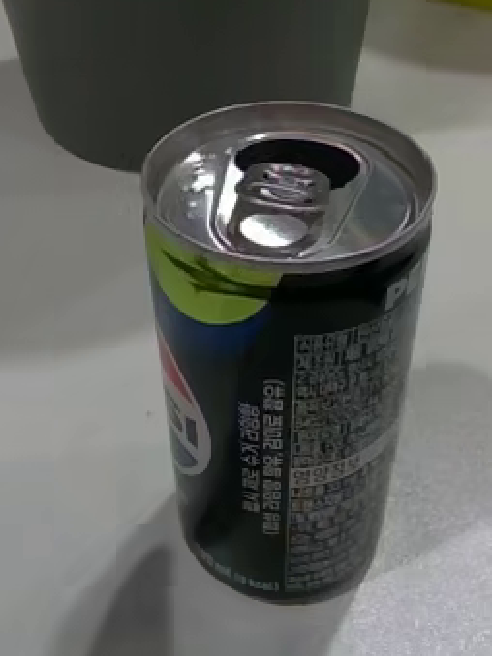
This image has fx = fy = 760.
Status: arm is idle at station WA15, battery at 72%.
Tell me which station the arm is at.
The arm is at station WA15.
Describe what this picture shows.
An opened black Pepsi can with a lime-green patch and Korean text stands on a pale surface in front of a grey container.
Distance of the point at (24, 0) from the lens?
0.287 m
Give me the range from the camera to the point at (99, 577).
0.196 m
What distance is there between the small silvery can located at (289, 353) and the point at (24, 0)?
0.227 m
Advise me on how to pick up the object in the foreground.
Keep it upright and grip its sides gently so that it doesn't dent or spill.
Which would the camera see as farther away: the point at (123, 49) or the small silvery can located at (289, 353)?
the point at (123, 49)
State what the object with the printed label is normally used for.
It is normally used to hold a drink.
